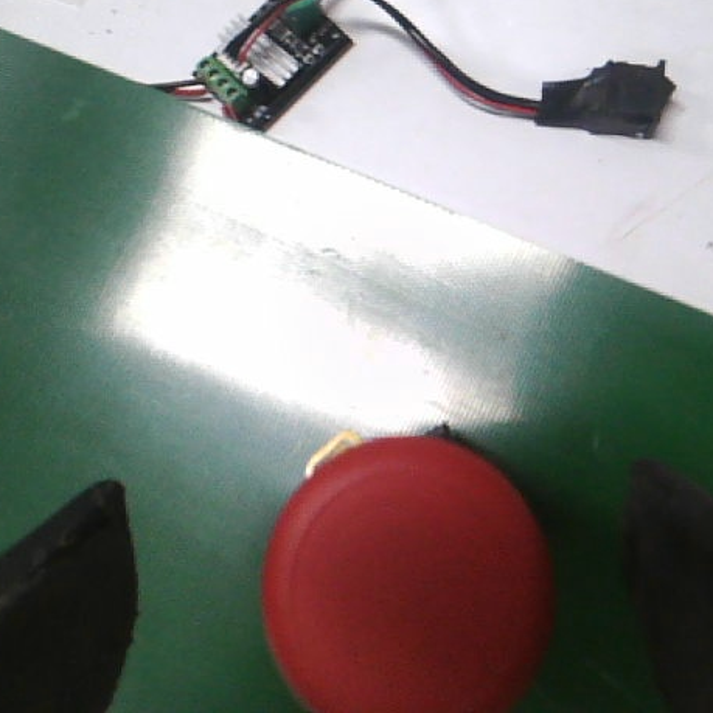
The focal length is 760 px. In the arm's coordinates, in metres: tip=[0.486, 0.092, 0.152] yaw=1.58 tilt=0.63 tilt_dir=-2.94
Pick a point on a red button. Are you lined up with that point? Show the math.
Red button: pixel (410, 589)
Spot straight below the gripper: (393, 531)
Offset right in the image ≈ 0.003 m
Offset up in the image ≈ -0.008 m
Image right, in the arm's axes = (cos(yaw), sin(yaw)) = (cos(1.58), sin(1.58)) = (-0.009, 1.000)
Image up, in the arm's axes = (-sin(yaw), cos(yaw)) = (-1.000, -0.009)
Move = offset right × image right + offset up × image up = 0.003 × (-0.009, 1.000) + (-0.008) × (-1.000, -0.009) = (0.008, 0.003) m
New position = tip + move = (0.486, 0.092) + (0.008, 0.003) = (0.494, 0.095) m
Distance to move = √(0.008² + 0.003²) = 0.009 m
Lined up (within 0.02 m)? 0.009 < 0.02, so yes
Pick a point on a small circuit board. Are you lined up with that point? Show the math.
Small circuit board: pixel (258, 84)
Spot straight below the gripper: (393, 531)
Offset right in the image ≈ -0.057 m
Offset up in the image ≈ 0.150 m
Image right, in the arm's axes = (cos(yaw), sin(yaw)) = (cos(1.58), sin(1.58)) = (-0.009, 1.000)
Image up, in the arm's axes = (-sin(yaw), cos(yaw)) = (-1.000, -0.009)
Move = offset right × image right + offset up × image up = -0.057 × (-0.009, 1.000) + 0.150 × (-1.000, -0.009) = (-0.149, -0.058) m
New position = tip + move = (0.486, 0.092) + (-0.149, -0.058) = (0.337, 0.034) m
Distance to move = √((-0.149)² + (-0.058)²) = 0.160 m
Lined up (within 0.02 m)? 0.160 ≥ 0.02, so no
